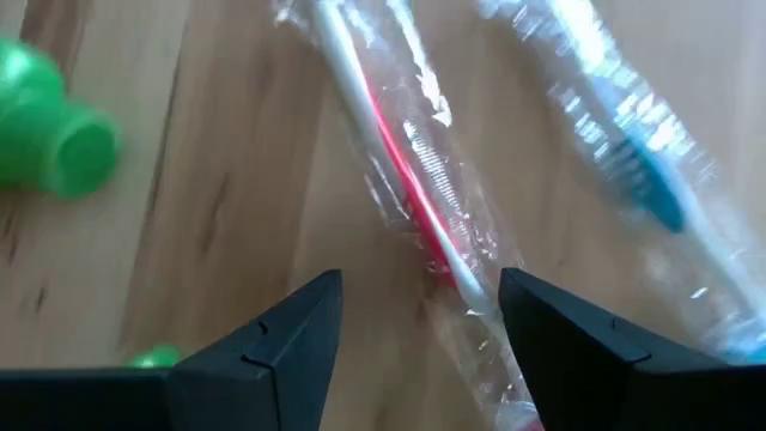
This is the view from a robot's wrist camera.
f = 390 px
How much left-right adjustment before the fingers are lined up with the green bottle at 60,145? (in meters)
left 0.088 m

